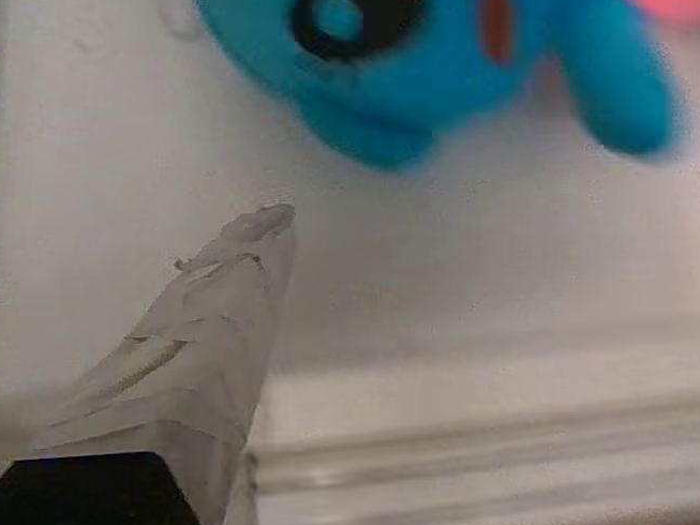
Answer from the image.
Measured from the camera, the surface at (93,210) is 21.4 cm away.
The depth of the surface at (357,270) is 20.3 cm.
The surface at (80,242) is at a depth of 21.2 cm.
From the lens, the surface at (393,334) is about 20.3 cm away.
The surface at (515,175) has a depth from the camera of 20.7 cm.
From where the picture was taken, the surface at (418,236) is about 20.4 cm away.
Measured from the camera, the surface at (470,310) is 20.1 cm away.
The real-world distance between the surface at (515,175) and the surface at (418,236) is approximately 3.5 cm.
